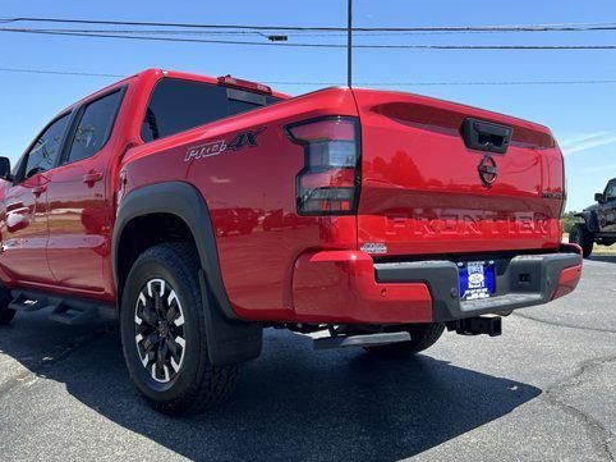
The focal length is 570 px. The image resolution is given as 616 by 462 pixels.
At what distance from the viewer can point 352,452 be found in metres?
2.70

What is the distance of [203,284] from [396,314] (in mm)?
1006

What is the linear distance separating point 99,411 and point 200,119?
2.06 meters

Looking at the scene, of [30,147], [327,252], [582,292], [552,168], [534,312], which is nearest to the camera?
[327,252]

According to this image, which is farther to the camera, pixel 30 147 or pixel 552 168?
pixel 30 147

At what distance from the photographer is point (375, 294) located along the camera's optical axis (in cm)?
234

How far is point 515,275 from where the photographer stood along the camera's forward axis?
3110 mm

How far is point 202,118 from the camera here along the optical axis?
13.5 feet

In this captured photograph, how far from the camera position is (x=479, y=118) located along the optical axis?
3016mm

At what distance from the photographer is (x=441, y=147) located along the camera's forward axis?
2.79m

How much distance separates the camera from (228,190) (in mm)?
2736

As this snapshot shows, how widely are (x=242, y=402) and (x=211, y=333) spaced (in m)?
0.79

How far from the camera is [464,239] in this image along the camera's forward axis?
288 centimetres

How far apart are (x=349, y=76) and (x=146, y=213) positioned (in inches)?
626

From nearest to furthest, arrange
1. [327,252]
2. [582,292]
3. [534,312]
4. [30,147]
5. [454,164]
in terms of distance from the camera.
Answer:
[327,252] < [454,164] < [30,147] < [534,312] < [582,292]

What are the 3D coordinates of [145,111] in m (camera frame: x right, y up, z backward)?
(-1.08, 0.79, -3.81)

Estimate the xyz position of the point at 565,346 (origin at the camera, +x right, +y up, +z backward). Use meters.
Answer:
(2.23, -1.00, -5.01)

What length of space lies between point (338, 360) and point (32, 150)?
334 cm

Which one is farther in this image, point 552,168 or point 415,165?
point 552,168

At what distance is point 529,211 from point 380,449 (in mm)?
1608

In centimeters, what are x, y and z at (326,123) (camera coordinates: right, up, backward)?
(8, 44, -238)

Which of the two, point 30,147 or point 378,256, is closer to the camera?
point 378,256

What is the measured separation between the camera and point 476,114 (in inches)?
118
